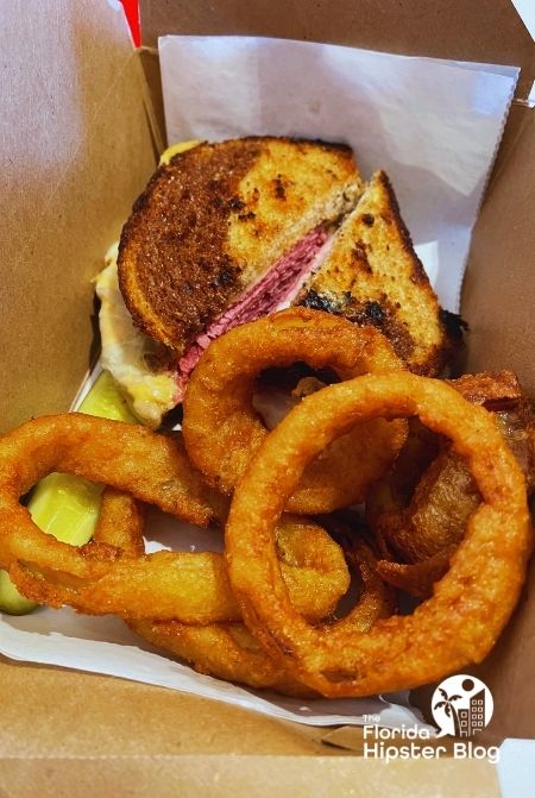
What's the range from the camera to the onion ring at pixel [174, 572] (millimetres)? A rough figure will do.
298
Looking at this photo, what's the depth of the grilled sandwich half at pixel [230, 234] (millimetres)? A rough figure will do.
355
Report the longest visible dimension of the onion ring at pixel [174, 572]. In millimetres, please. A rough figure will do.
86
